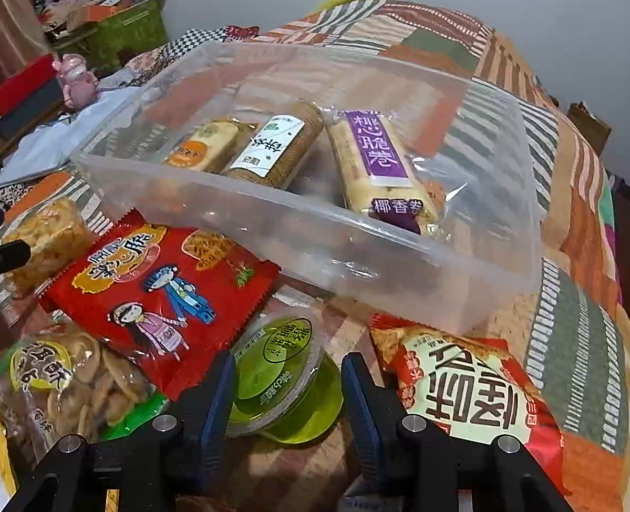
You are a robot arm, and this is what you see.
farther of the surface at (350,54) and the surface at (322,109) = surface at (322,109)
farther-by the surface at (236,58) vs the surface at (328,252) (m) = 0.092
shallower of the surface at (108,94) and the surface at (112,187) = surface at (112,187)
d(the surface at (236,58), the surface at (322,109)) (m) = 0.088
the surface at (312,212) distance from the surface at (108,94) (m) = 0.960
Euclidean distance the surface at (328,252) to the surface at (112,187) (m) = 0.137
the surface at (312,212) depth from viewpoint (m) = 0.124
